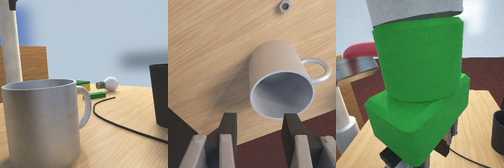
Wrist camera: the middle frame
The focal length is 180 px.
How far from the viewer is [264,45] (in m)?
0.296

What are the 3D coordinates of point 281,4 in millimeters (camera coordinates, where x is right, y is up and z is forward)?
(43, 117, 260)

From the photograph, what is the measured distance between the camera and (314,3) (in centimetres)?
27.0

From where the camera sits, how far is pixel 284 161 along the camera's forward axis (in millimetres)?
2263

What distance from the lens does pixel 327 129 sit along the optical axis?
192.2 centimetres

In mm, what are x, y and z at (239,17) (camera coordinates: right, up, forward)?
(-21, 105, 277)

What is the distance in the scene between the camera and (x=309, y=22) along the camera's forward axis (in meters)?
0.287

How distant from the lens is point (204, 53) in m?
0.313

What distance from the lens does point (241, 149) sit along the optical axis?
82.18 inches

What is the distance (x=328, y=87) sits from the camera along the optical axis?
0.369 m

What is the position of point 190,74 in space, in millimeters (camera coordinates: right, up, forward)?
(-119, 18, 338)

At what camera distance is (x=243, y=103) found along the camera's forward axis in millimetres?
389
